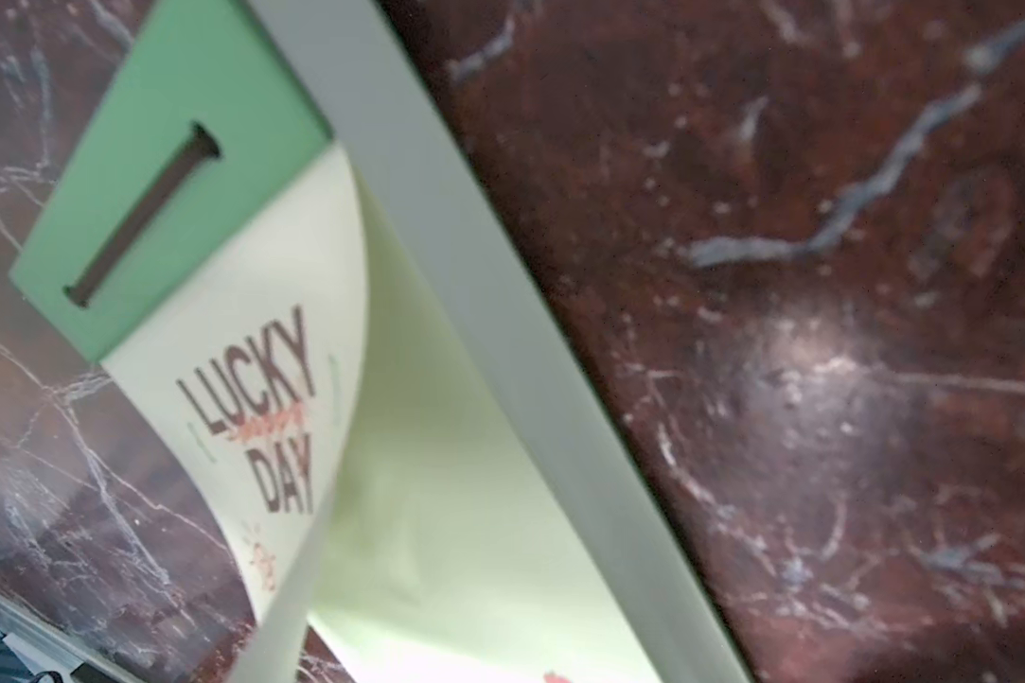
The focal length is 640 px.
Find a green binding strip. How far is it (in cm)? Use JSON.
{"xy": [207, 74], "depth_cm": 6.5}
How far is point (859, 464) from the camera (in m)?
0.074
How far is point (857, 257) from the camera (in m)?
0.063
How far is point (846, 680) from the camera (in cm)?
9.4
